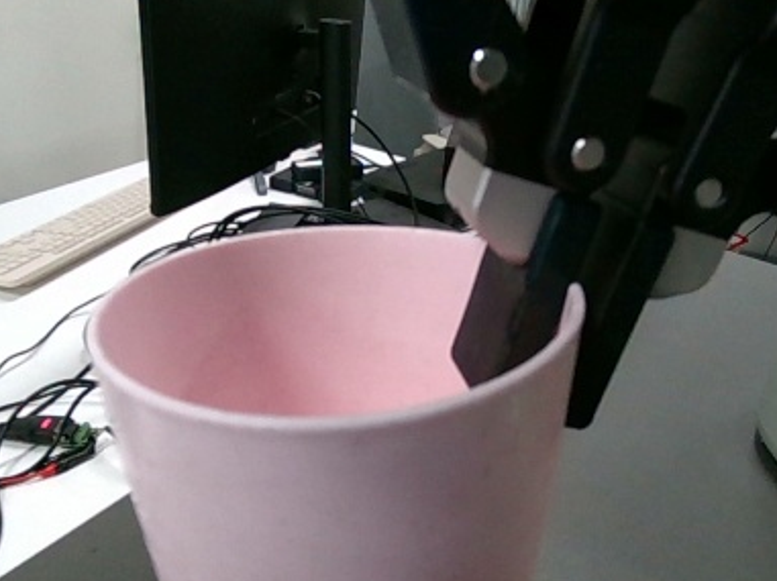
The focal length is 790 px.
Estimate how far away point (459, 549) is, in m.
0.096
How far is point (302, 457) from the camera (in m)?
0.083
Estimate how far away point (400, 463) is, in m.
0.085
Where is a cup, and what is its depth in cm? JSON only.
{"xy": [339, 504], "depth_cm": 8.6}
